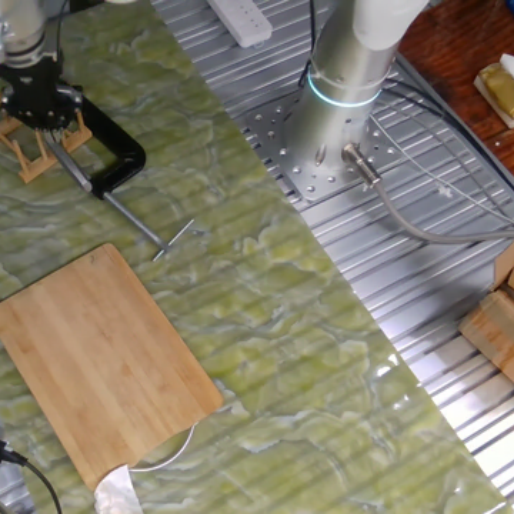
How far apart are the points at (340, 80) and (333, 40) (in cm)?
6.8
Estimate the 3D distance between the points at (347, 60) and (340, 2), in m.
0.089
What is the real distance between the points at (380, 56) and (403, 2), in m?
0.105
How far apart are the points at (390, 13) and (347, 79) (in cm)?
13.8
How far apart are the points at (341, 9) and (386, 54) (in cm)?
10.4
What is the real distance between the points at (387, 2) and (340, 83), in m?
0.172
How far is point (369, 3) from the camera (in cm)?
88.5
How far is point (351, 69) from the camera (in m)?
1.010
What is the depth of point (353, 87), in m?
1.043
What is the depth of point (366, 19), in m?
0.911
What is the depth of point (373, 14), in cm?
90.2
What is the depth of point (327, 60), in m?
1.026
